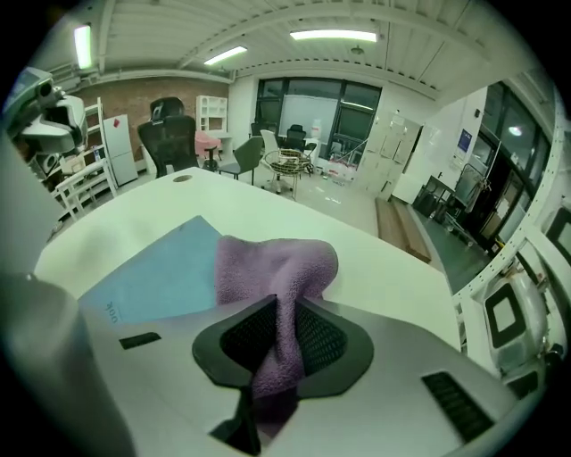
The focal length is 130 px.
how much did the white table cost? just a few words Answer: can't tell from the photo
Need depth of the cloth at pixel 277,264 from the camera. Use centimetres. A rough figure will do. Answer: 12 centimetres from the camera.
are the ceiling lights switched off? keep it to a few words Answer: no, they're on
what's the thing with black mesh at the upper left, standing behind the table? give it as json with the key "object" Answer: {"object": "office chair"}
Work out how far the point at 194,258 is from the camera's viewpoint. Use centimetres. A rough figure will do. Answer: I'd estimate 13 centimetres.
